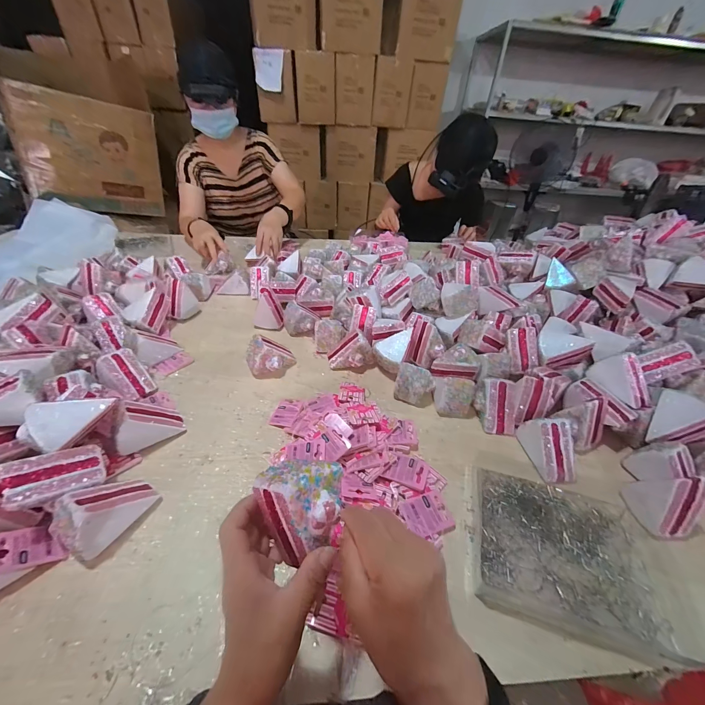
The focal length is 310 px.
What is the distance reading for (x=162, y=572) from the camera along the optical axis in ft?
1.136

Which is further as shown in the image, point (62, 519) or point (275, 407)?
point (275, 407)

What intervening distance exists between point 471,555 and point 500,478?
120 mm

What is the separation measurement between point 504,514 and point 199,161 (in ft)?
4.715

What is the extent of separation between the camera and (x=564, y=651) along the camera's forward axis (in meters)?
0.317

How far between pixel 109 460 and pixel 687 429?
0.853m

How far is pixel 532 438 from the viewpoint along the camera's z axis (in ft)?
1.581

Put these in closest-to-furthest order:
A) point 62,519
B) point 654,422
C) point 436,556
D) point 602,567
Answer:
1. point 436,556
2. point 62,519
3. point 602,567
4. point 654,422

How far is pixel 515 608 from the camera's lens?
1.119ft

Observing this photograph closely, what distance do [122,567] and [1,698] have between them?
109mm

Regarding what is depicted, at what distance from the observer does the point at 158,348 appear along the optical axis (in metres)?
0.590

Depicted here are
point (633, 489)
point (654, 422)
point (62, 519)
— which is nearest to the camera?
point (62, 519)

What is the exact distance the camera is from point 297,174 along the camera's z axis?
2.341 meters

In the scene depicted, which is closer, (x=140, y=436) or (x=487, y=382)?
(x=140, y=436)

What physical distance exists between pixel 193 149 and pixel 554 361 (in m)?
1.397

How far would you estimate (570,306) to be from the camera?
774 mm

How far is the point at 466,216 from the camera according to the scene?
1.460 metres

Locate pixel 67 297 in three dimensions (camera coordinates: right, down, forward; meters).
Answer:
(-0.620, -0.119, 0.665)

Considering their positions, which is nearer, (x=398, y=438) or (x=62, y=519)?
(x=62, y=519)

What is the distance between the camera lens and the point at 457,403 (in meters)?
0.532

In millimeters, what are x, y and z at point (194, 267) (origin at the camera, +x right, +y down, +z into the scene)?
(-503, -272, 973)

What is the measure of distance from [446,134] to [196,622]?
1411 millimetres

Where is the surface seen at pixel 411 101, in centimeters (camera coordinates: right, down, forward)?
(43.7, -184.5, 224.3)
